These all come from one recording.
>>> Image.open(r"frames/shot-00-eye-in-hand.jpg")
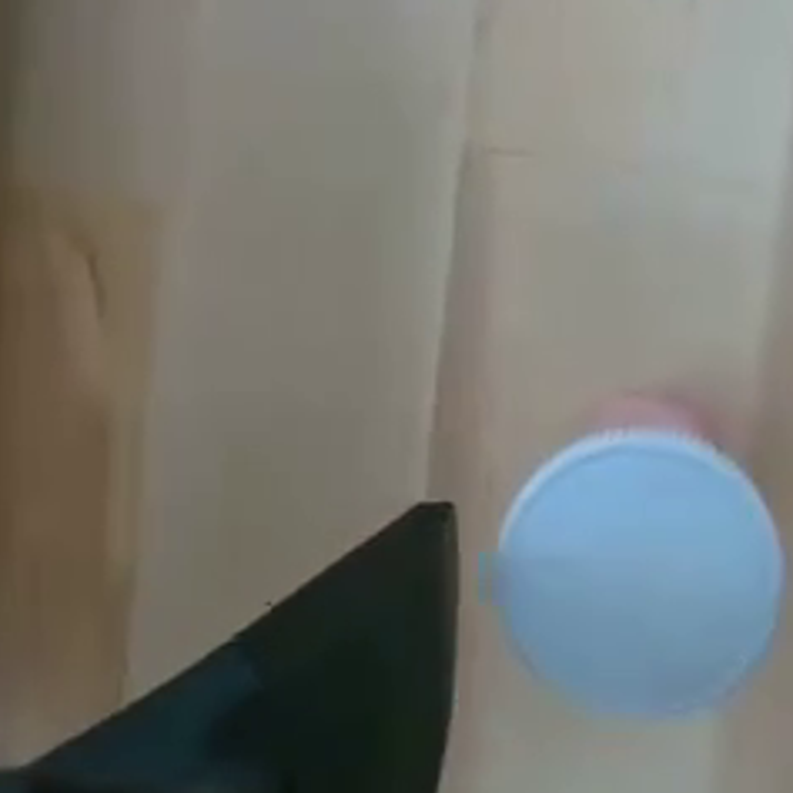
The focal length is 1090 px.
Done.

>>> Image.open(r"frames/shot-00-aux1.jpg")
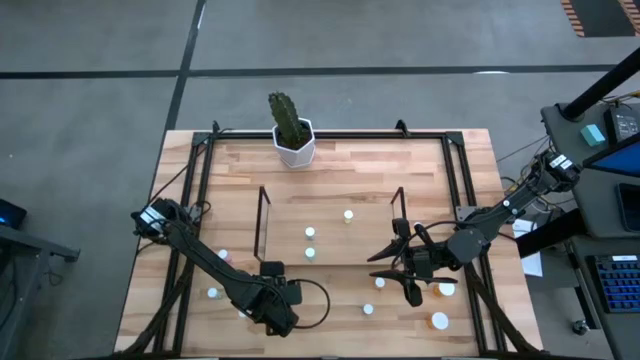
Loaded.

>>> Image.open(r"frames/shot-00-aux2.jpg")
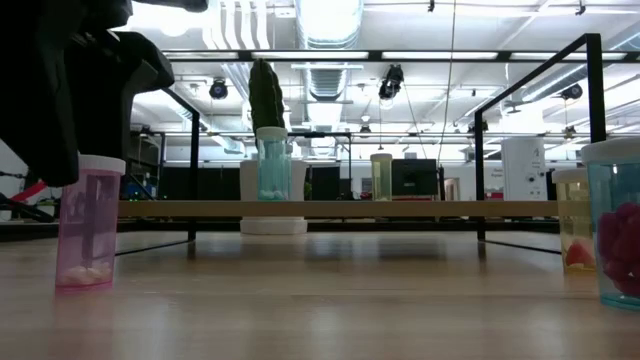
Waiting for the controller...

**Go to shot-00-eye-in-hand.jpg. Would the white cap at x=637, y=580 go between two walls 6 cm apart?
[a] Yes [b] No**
[a] Yes

